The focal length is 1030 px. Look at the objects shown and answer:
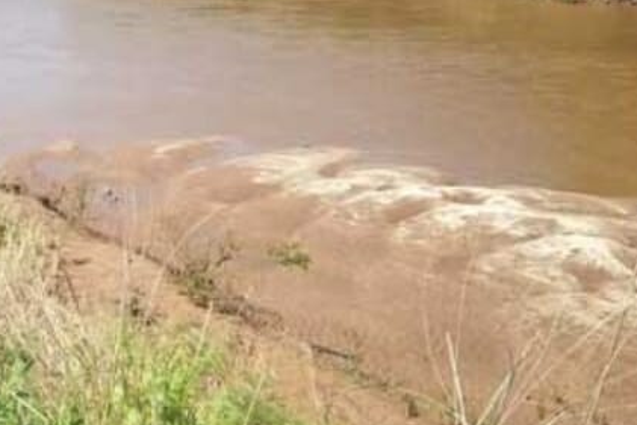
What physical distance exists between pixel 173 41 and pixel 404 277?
19309mm

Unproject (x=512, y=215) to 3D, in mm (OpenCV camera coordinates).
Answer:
(2514, 22, 14088)

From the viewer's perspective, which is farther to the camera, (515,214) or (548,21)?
(548,21)

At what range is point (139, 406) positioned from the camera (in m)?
3.57

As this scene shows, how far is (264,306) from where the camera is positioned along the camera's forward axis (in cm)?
1121

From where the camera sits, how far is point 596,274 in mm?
12108

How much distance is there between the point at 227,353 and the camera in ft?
21.2

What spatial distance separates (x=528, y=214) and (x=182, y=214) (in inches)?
182

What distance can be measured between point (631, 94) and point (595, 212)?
31.6 feet

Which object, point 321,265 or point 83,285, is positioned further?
point 321,265

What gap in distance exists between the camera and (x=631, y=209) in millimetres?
15010

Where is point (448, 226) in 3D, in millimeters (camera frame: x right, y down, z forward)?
(1640, 161, 13615)

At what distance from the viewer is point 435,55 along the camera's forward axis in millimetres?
27950

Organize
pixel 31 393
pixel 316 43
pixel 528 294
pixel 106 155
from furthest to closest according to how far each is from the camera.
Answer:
1. pixel 316 43
2. pixel 106 155
3. pixel 528 294
4. pixel 31 393

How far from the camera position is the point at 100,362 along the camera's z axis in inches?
148

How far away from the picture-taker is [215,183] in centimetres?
1562

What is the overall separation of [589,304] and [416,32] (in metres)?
21.7

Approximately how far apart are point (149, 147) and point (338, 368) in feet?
30.3

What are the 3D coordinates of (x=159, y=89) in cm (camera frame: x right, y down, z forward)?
(-356, -275, 2290)

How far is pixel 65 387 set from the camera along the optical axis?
372 centimetres

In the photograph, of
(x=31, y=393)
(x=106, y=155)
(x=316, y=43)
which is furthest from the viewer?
(x=316, y=43)

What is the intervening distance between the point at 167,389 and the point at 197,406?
0.64 metres

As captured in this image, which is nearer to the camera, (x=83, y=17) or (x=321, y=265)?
(x=321, y=265)
